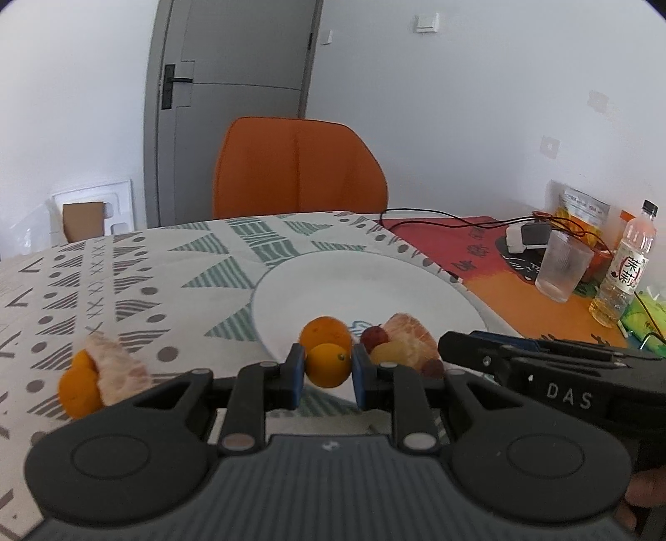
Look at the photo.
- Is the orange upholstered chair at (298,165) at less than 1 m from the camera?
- Yes
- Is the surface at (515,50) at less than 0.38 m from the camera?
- No
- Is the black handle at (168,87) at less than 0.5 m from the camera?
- No
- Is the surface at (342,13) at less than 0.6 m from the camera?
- No
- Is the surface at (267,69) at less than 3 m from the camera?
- Yes
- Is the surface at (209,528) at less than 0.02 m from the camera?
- No
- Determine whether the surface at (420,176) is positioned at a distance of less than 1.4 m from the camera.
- Yes
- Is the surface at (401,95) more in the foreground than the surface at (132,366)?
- No
